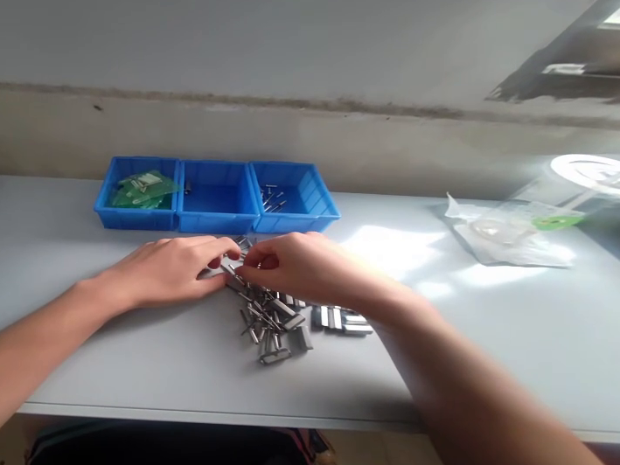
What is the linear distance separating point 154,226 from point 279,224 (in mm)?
158

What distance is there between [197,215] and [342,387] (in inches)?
10.42

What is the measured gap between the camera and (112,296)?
0.18 metres

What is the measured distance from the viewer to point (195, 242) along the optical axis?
24.5 centimetres

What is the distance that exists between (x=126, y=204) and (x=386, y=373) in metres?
0.36

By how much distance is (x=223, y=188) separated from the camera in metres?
0.41

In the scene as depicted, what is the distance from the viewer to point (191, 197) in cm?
39.1

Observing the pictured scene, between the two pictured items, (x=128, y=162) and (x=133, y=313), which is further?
(x=128, y=162)

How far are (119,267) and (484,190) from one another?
25.52 inches

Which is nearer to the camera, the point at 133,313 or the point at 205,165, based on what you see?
the point at 133,313

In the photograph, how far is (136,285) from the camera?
19.4 cm

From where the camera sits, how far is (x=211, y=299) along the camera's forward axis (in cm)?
27.4

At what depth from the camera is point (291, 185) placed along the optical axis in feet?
1.56

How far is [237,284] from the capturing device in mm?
300

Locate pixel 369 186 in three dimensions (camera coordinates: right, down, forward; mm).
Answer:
(92, -105, 601)

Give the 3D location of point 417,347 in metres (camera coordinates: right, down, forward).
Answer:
(0.070, 0.108, 0.236)

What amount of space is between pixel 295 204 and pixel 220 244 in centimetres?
21.2

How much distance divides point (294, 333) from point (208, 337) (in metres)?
0.09

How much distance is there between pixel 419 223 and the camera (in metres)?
0.65

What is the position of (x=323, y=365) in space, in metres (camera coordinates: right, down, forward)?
(0.015, 0.165, 0.277)
